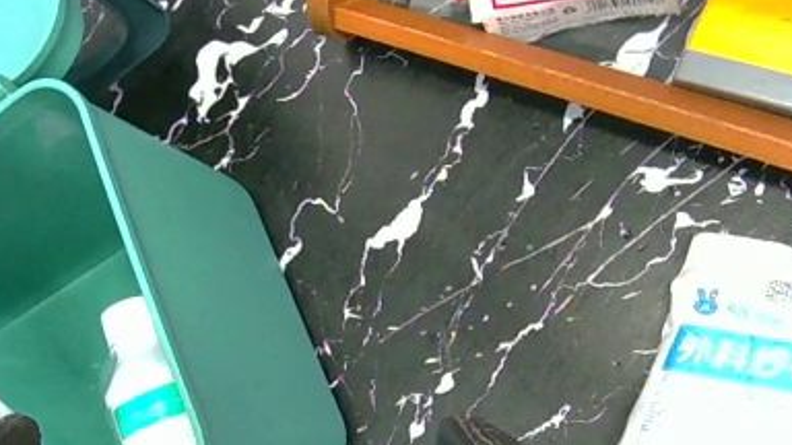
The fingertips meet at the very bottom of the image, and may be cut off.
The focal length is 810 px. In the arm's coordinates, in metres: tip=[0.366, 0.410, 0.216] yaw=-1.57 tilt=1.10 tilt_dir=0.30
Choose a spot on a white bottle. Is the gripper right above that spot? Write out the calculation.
White bottle: pixel (143, 396)
Going straight down, the gripper lands at: (489, 439)
Gap right in the image: about -0.130 m
Gap up in the image: about 0.017 m
Image right, in the arm's axes = (cos(yaw), sin(yaw)) = (cos(-1.57), sin(-1.57)) = (0.001, -1.000)
Image up, in the arm's axes = (-sin(yaw), cos(yaw)) = (1.000, 0.001)
Move = gap right * image right + gap up * image up = -0.130 * (0.001, -1.000) + 0.017 * (1.000, 0.001) = (0.017, 0.130) m
New position = tip + move = (0.366, 0.410) + (0.017, 0.130) = (0.383, 0.540) m
Distance to move = sqrt(0.017^2 + 0.130^2) = 0.131 m
Lined up (within 0.02 m)? 0.131 >= 0.02, so no
